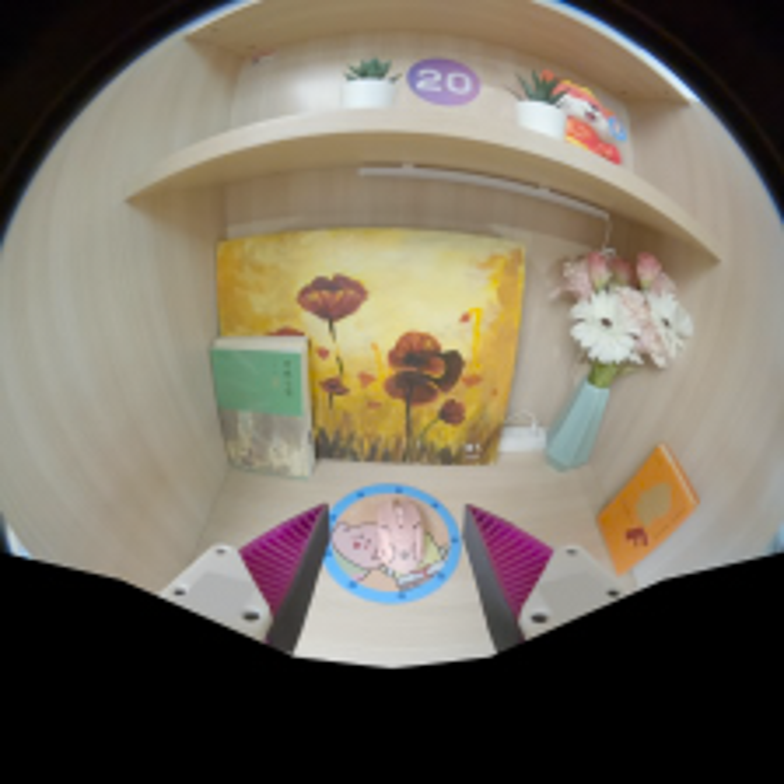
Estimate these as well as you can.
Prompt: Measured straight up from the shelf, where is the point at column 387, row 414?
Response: 4.2 in

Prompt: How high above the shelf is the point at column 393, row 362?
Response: 7.8 in

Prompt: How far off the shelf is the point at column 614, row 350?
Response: 11.7 in

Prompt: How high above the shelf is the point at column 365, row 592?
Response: 0.0 in

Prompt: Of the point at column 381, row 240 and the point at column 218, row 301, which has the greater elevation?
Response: The point at column 381, row 240

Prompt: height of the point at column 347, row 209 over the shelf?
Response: 16.8 in

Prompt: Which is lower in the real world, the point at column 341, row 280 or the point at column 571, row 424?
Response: The point at column 571, row 424

